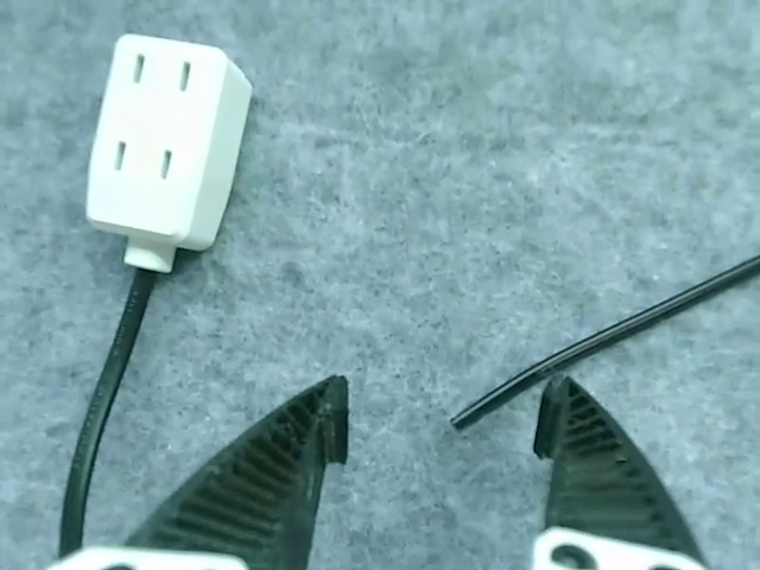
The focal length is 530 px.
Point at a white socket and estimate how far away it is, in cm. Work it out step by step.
Position in the image: (168, 135)
Endpoints: (139, 267), (189, 43)
Size in pixels = √((189 − 139)² + (267 − 43)²) = 230 px
True size ≈ 5.8 cm
Distance = focal length × true size / size in pixels = 530 × 5.8 / 230 = 13.4 cm
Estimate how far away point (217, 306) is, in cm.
14.0
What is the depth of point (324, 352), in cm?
13.6
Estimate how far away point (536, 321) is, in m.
0.131
